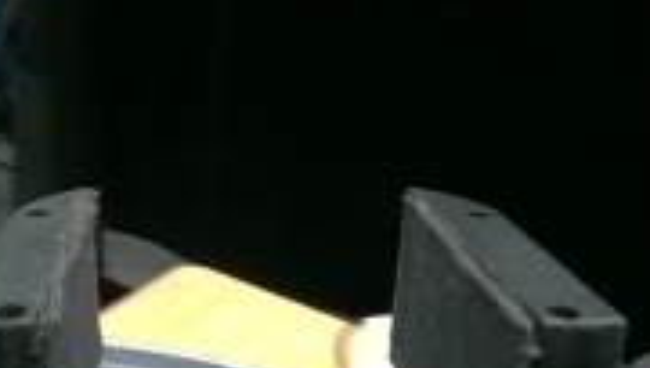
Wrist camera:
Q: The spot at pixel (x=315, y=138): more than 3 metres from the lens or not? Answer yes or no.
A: no
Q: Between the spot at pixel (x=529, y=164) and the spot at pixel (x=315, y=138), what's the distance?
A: About 0.39 metres apart.
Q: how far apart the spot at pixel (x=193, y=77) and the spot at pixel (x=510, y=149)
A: Around 0.66 metres, point to point.
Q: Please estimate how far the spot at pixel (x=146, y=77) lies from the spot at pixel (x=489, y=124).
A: About 0.75 metres, straight-line.
